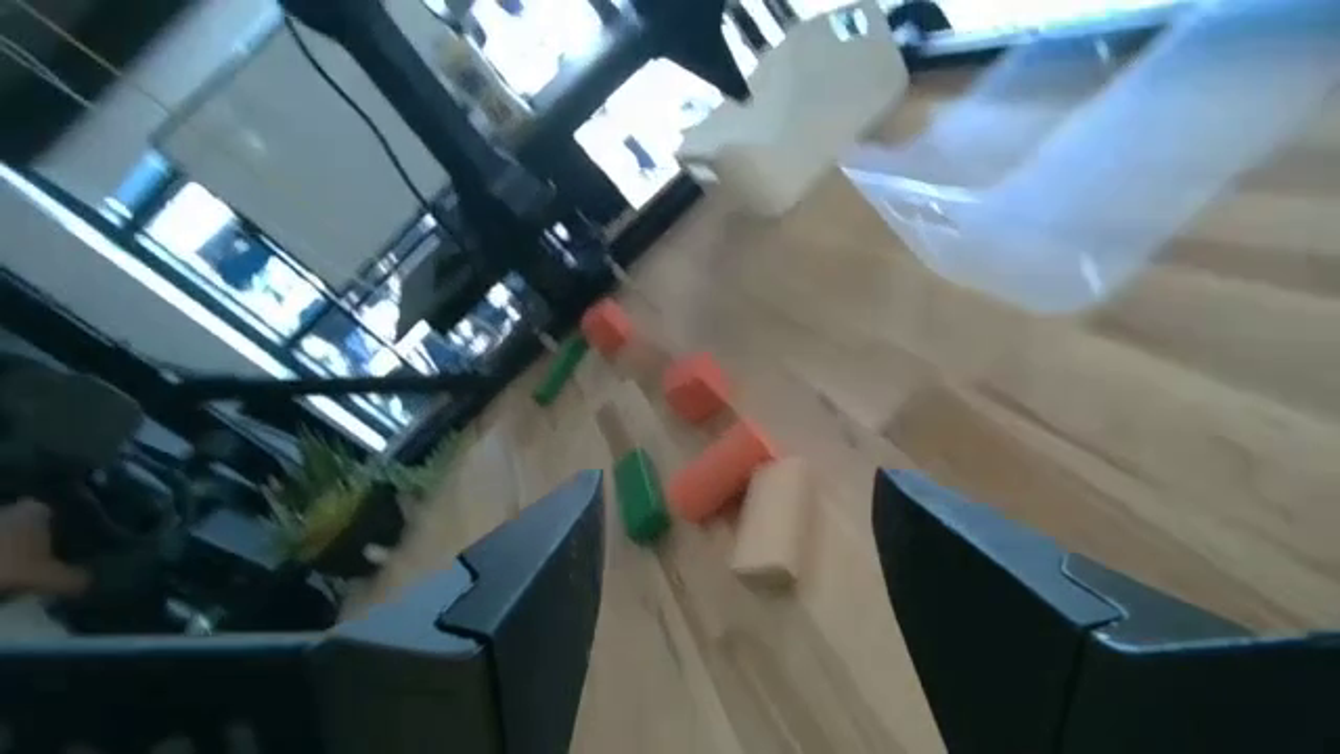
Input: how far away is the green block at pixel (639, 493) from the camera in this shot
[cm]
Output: approximately 41.1 centimeters
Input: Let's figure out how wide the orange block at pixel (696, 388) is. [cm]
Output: approximately 4.0 centimeters
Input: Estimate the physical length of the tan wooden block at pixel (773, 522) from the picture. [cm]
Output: approximately 6.3 centimeters
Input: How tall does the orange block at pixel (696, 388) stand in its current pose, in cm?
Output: approximately 2.7 centimeters
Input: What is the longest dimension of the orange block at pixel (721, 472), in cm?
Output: approximately 6.5 centimeters
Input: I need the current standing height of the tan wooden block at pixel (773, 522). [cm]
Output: approximately 1.6 centimeters
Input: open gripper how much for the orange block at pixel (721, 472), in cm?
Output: approximately 3.0 centimeters
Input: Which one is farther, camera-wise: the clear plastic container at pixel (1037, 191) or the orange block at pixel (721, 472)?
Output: the orange block
